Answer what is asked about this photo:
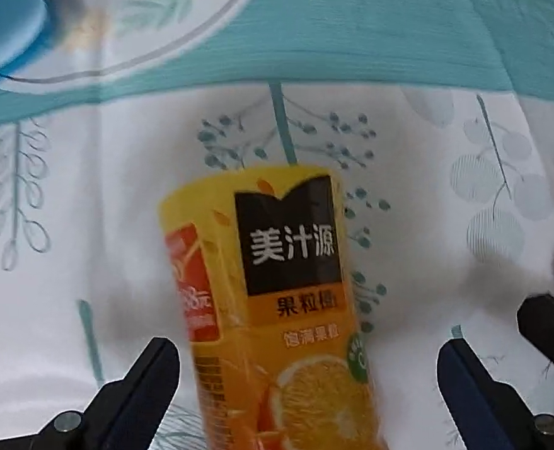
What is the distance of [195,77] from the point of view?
172 millimetres

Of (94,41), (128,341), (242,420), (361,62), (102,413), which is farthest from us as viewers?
(361,62)

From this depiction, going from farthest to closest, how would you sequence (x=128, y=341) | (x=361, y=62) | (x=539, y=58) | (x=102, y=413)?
1. (x=539, y=58)
2. (x=361, y=62)
3. (x=128, y=341)
4. (x=102, y=413)

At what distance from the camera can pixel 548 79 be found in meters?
0.229

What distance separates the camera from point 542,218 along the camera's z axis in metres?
0.197

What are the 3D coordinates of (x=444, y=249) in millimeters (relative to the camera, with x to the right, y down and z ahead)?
(82, 12, 178)

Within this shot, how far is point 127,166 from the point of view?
157mm

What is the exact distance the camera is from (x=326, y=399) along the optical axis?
0.315ft

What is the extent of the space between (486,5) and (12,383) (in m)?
0.376

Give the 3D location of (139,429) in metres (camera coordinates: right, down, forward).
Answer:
(-0.035, 0.050, 0.083)

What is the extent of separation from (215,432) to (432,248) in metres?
0.130

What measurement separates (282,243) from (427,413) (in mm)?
123

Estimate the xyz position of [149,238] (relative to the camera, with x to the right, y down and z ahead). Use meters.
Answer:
(-0.052, 0.005, 0.153)

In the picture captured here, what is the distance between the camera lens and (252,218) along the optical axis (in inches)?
3.99

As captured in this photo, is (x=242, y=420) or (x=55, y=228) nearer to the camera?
(x=242, y=420)

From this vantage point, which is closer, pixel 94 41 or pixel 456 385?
pixel 456 385

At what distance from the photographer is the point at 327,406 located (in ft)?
0.314

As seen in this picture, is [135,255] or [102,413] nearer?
[102,413]

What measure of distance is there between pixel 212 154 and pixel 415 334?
0.122 metres

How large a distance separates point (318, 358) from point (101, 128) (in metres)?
0.134

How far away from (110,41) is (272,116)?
93mm

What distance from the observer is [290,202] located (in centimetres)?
10.4

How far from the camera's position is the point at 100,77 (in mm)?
163
